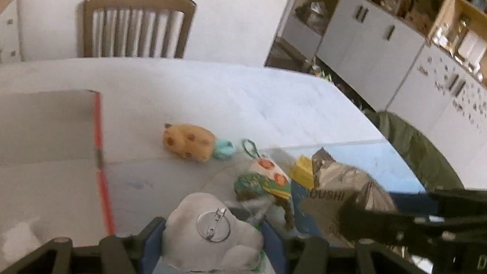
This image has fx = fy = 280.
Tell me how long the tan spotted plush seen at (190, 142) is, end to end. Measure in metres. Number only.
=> 0.073
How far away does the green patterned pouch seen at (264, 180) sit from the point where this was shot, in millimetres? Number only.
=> 365
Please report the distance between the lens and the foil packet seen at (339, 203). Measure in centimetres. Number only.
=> 14.7
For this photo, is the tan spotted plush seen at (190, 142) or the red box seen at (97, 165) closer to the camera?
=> red box
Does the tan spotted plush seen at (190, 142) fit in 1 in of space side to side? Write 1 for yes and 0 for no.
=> 0
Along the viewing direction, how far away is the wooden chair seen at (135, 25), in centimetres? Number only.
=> 103.6
